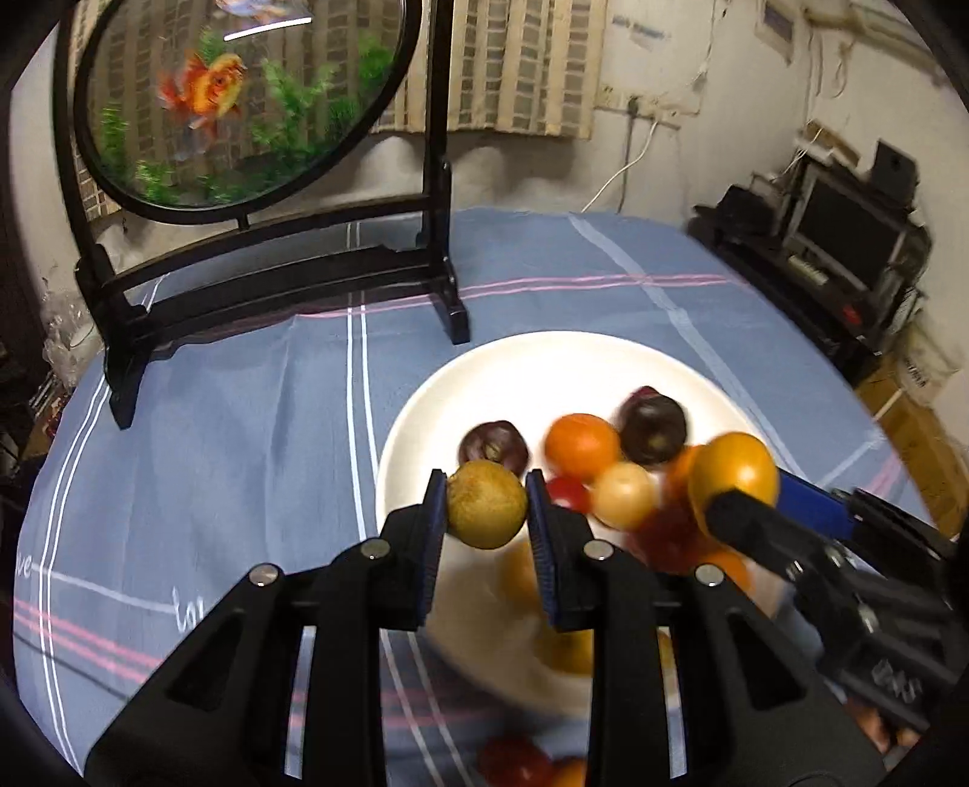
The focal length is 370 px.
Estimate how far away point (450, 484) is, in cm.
11.2
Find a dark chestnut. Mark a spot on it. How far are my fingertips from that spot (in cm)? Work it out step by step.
Where the fingertips would meet: pixel (484, 480), depth ≈ 13.1 cm
Dark chestnut: pixel (496, 441), depth ≈ 20.9 cm
Forward = object depth - fingertip depth = 20.9 - 13.1 = 7.8 cm
Right of the fingertips ≈ 0.7 cm
Down from the fingertips ≈ -0.2 cm
Distance = √(forward² + right² + down²) = √(7.8² + 0.7² + (-0.2)²) = 7.8 cm
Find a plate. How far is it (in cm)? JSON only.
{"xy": [526, 381], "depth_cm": 25.9}
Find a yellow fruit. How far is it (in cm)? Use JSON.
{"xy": [734, 460], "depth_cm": 10.5}
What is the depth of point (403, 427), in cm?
20.6
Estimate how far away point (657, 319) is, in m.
0.340
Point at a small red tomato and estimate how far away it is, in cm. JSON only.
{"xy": [567, 493], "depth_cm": 18.7}
